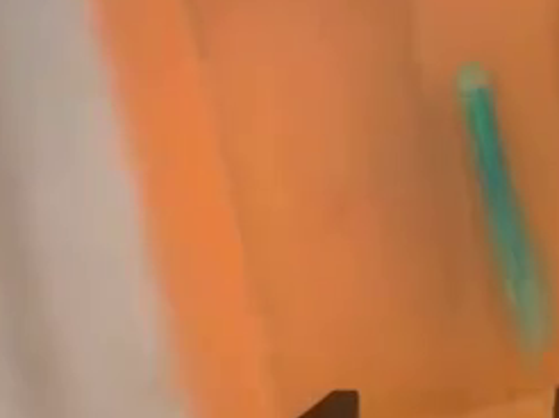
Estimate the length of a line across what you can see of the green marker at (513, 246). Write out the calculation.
True size: about 9.0 cm
Endpoints: (462, 69), (543, 348)
Apparent size = sqrt((543 - 462)^2 + (348 - 69)^2) = 291 px
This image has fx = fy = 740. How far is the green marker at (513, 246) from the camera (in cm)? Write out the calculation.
Depth = focal length * true size / apparent size = 740 * 9.0 / 291 = 22.9 cm
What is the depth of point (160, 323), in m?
0.23
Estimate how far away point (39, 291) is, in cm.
22.6
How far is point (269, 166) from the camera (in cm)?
22.5
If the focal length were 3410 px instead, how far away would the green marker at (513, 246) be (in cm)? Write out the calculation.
Depth = focal length * true size / apparent size = 3410 * 9.0 / 291 = 105.5 cm
